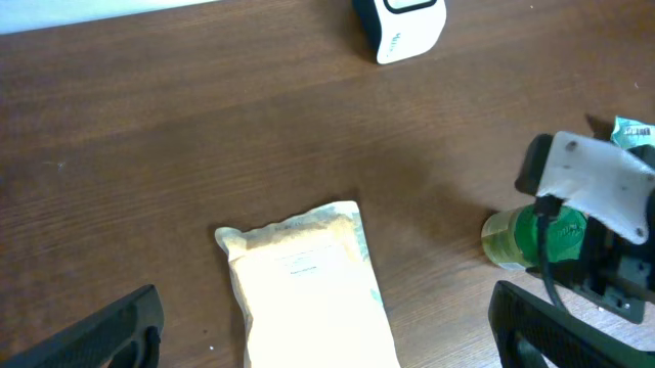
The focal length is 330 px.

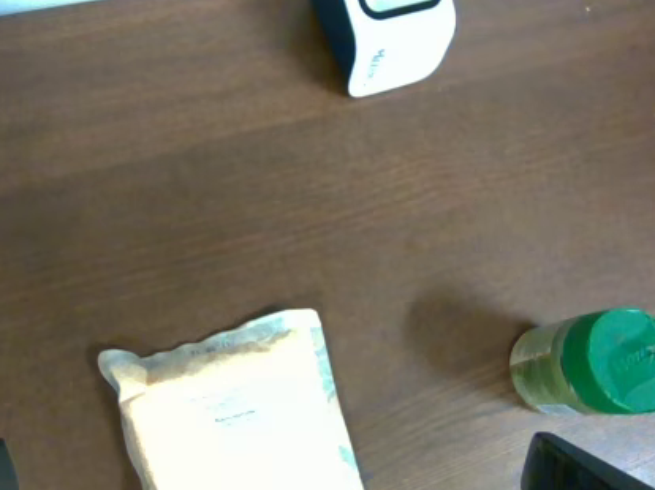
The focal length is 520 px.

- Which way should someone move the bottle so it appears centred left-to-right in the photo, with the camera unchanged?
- left
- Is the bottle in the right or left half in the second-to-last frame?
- right
